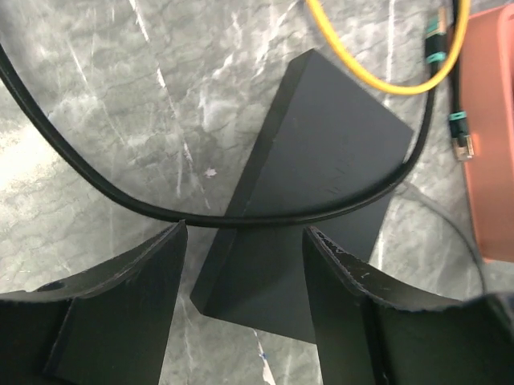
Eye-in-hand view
[request] how far do I still have to push forward to be even with the connector located at (436,28)
Answer in millimeters. Return JSON.
[reply] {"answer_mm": 191}
[request] The connector located at (436,28), relative to the gripper: left side or right side? Return JSON.
[reply] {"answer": "right"}
